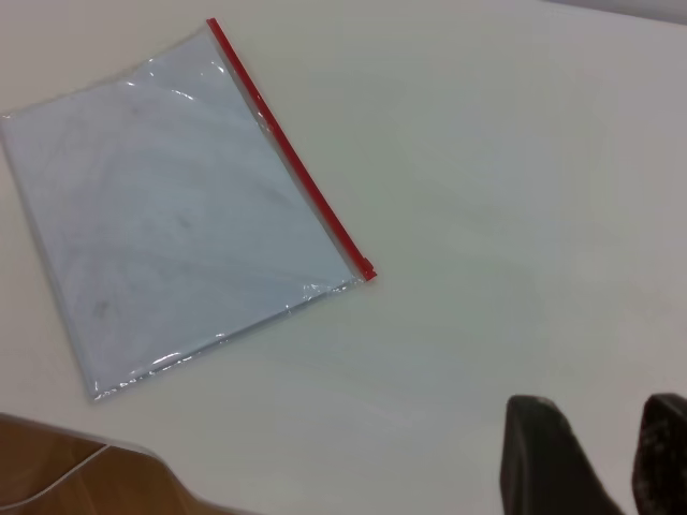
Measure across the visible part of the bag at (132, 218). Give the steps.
Actual size ~ 23.2 cm
Opposite edges: (42, 259), (292, 148)
Size in pixels = sqrt((292 - 42)**2 + (259 - 148)**2) = 274 px
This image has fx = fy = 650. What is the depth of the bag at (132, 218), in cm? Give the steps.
Distance = focal length * actual size / size in pixels = 650 * 23.2 / 274 = 55.0 cm
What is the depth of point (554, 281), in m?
0.53
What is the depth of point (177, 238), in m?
0.55
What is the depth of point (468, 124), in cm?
61.5
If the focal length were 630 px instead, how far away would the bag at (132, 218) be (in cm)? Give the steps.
Distance = focal length * actual size / size in pixels = 630 * 23.2 / 274 = 53.3 cm
